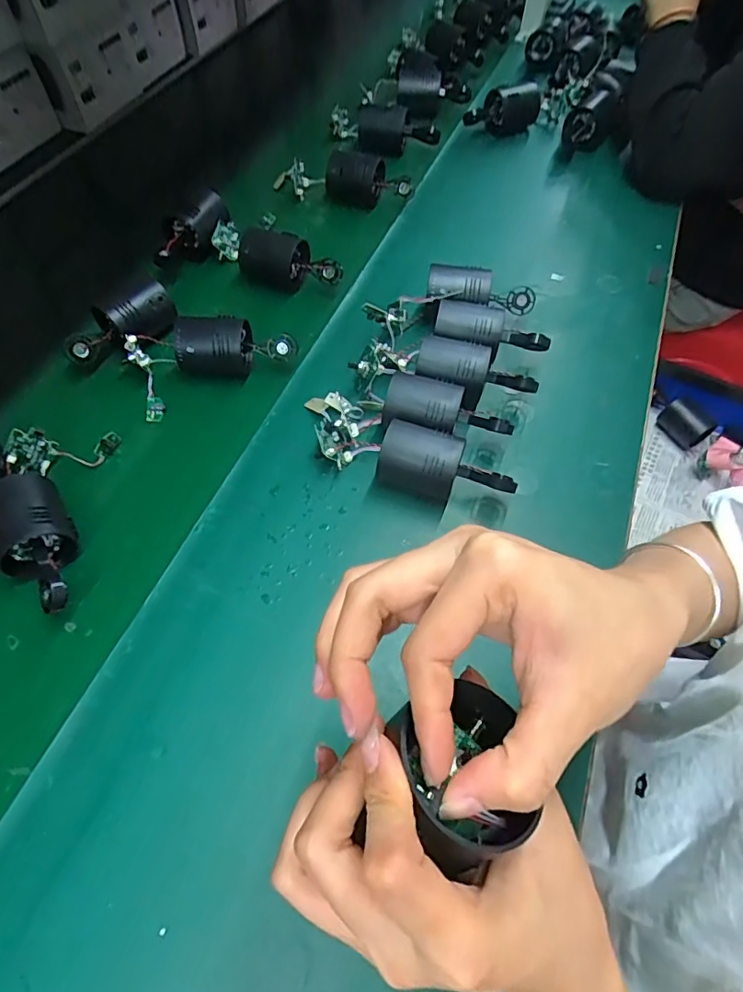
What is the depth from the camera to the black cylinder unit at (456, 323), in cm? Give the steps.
Edge pixels: (363, 311), (550, 339)
Actual size across the line of sight ≈ 19.4 cm
Apparent size = √((550 − 363)² + (339 − 311)²) = 189 px
Focal length ≈ 520 px
Depth = focal length × actual size ÷ apparent size = 520 × 19.4 ÷ 189 = 53.4 cm
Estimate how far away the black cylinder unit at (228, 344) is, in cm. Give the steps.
Edge pixels: (172, 342), (297, 352)
Actual size across the line of sight ≈ 12.7 cm
Apparent size = √((297 − 172)² + (352 − 342)²) = 125 px
Depth = focal length × actual size ÷ apparent size = 520 × 12.7 ÷ 125 = 52.8 cm
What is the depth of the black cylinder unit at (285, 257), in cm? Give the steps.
Edge pixels: (211, 237), (340, 279)
Actual size across the line of sight ≈ 15.9 cm
Apparent size = √((340 − 211)² + (279 − 237)²) = 136 px
Depth = focal length × actual size ÷ apparent size = 520 × 15.9 ÷ 136 = 60.8 cm
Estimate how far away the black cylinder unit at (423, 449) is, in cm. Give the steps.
Edge pixels: (304, 406), (516, 483)
Actual size across the line of sight ≈ 19.9 cm
Apparent size = √((516 − 304)² + (483 − 406)²) = 226 px
Depth = focal length × actual size ÷ apparent size = 520 × 19.9 ÷ 226 = 45.8 cm
